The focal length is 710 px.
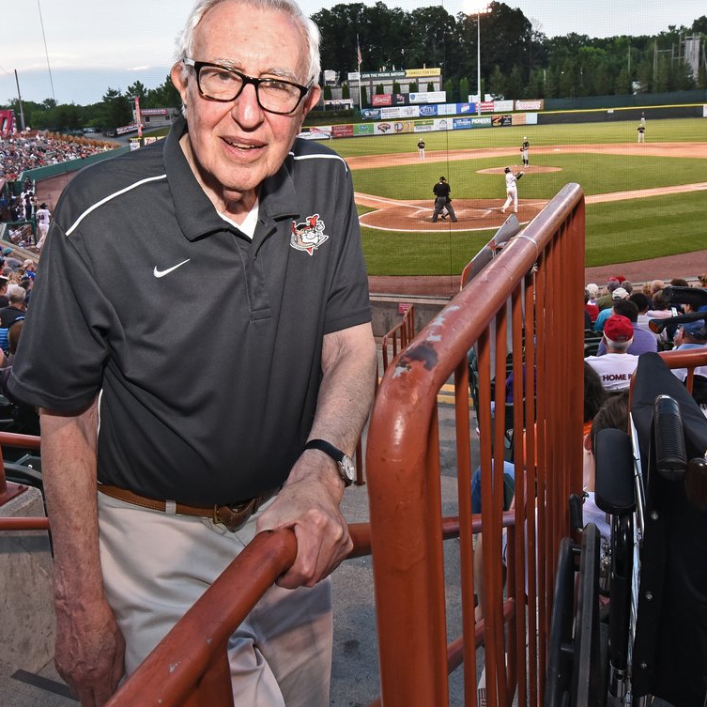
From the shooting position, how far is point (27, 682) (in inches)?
135

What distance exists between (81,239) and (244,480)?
692 millimetres

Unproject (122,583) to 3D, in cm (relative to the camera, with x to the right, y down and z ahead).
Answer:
(-57, 56, 184)

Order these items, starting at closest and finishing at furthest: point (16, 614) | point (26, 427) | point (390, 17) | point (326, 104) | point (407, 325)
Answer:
point (16, 614) → point (26, 427) → point (407, 325) → point (390, 17) → point (326, 104)

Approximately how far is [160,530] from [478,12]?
85.6 ft

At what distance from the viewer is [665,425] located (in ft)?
4.83

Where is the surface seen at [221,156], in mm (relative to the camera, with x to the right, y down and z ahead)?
(-319, -476, 1678)

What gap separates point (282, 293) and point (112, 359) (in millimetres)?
432

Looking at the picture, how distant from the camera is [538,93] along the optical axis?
37620 millimetres

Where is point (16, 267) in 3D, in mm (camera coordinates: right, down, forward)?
(-7300, -1899, 15409)

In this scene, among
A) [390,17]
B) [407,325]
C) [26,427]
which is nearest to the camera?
[26,427]

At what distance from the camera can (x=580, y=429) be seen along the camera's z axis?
2.50 metres

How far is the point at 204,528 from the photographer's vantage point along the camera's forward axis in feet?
5.98

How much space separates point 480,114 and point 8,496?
41.8 meters

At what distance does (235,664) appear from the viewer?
1576 millimetres

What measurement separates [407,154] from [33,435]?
37.4 meters

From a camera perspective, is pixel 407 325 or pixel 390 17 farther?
pixel 390 17

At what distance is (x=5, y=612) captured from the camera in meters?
3.52

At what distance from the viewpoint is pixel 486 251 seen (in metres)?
4.01

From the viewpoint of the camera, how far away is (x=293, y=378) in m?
1.81

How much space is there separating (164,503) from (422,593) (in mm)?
1069

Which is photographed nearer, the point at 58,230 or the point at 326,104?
the point at 58,230

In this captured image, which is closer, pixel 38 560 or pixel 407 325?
pixel 38 560
